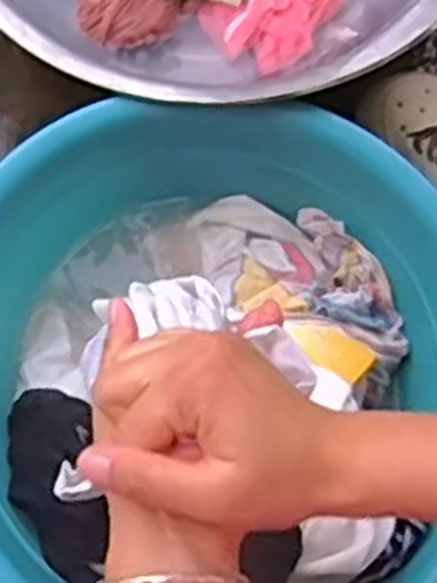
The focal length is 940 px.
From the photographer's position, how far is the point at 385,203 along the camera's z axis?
78.8cm

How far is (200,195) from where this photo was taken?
83.8cm

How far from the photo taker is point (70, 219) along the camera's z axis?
818 millimetres

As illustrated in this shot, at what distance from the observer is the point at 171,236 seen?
854 millimetres

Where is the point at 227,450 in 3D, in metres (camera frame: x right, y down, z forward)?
(0.003, 0.062, 0.386)

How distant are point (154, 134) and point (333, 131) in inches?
5.83

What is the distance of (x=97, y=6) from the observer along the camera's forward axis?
88.2cm

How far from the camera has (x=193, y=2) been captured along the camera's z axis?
898 millimetres

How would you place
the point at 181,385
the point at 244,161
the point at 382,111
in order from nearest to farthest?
1. the point at 181,385
2. the point at 244,161
3. the point at 382,111

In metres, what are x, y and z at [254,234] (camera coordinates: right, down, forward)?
(0.032, -0.052, 0.856)

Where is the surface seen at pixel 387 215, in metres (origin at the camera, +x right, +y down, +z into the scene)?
(0.139, -0.064, 0.793)

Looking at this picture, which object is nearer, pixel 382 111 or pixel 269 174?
pixel 269 174

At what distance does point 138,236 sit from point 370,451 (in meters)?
0.471

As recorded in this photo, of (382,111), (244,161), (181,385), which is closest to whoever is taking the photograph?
(181,385)

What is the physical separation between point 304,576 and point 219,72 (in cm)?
48.5

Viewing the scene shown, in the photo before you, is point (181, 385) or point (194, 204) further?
point (194, 204)

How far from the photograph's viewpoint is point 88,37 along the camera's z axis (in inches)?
34.98

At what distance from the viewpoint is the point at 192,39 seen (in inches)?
35.79

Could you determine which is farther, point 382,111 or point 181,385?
point 382,111

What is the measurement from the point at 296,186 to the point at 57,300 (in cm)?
23.4

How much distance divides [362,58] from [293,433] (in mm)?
440

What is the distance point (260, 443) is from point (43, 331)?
47.7 cm

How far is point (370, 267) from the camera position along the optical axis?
2.713 ft
